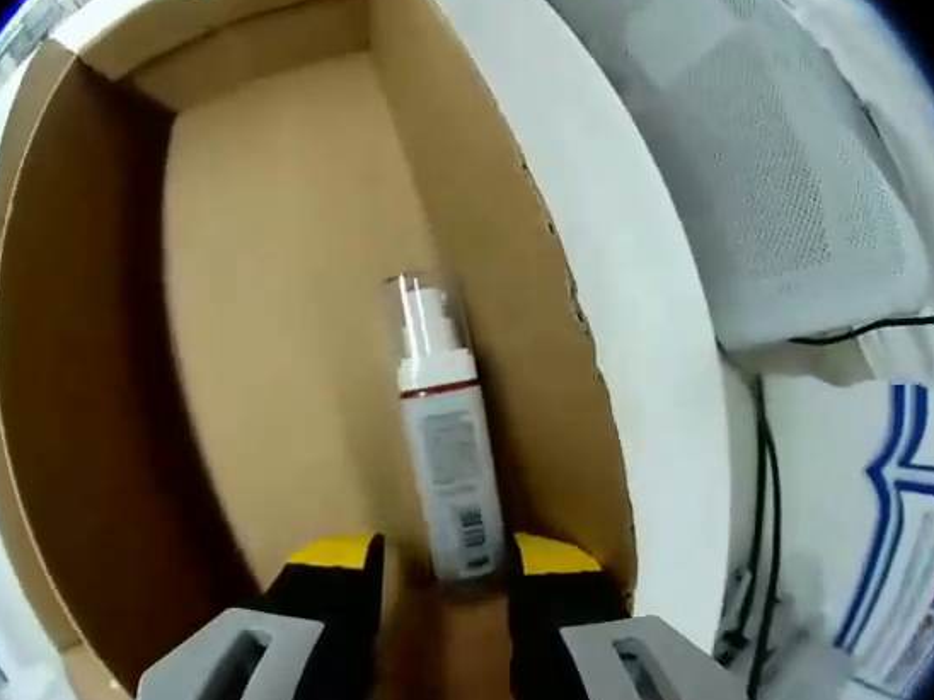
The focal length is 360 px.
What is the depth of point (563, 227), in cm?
16.0
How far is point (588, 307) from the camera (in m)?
0.160
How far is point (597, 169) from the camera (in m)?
0.166
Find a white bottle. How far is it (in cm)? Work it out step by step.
Position in the image: (437, 372)
Edge pixels: (406, 432), (484, 418)
Apparent size = sqrt((484 - 406)^2 + (432 - 418)^2) = 79 px
Physical size ≈ 2.5 cm
Distance = focal length * physical size / apparent size = 360 * 2.5 / 79 = 11.4 cm
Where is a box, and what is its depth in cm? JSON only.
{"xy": [285, 138], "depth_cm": 13.7}
